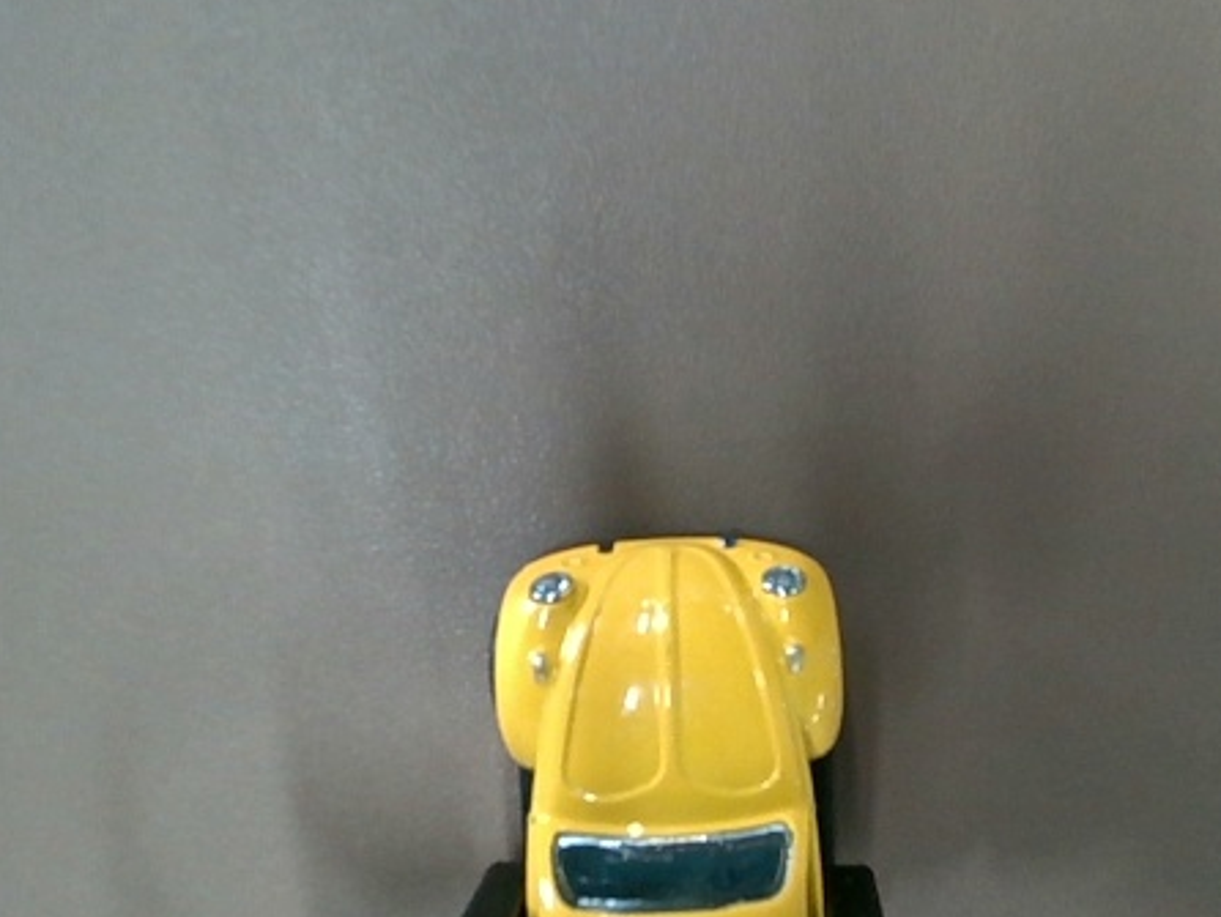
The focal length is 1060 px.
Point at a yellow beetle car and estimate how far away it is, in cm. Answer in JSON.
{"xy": [666, 669], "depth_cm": 13.2}
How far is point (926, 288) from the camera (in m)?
0.154
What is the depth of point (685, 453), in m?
0.154
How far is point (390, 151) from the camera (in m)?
0.147
